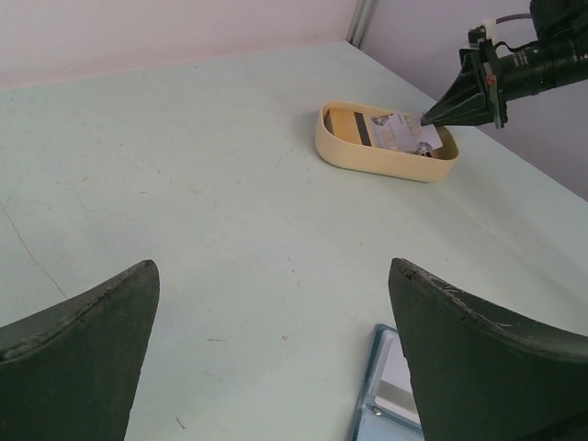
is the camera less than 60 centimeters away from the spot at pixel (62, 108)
Yes.
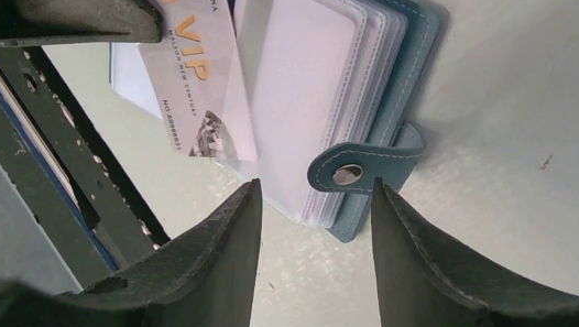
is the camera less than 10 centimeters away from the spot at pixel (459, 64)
No.
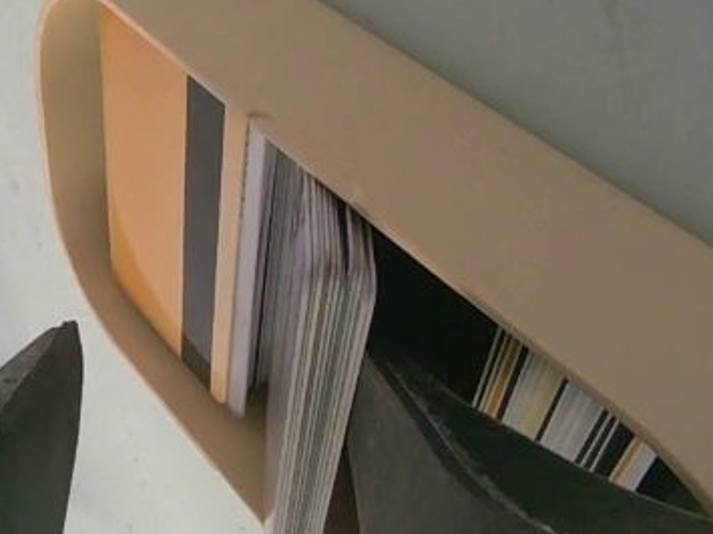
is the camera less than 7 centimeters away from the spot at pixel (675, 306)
No.
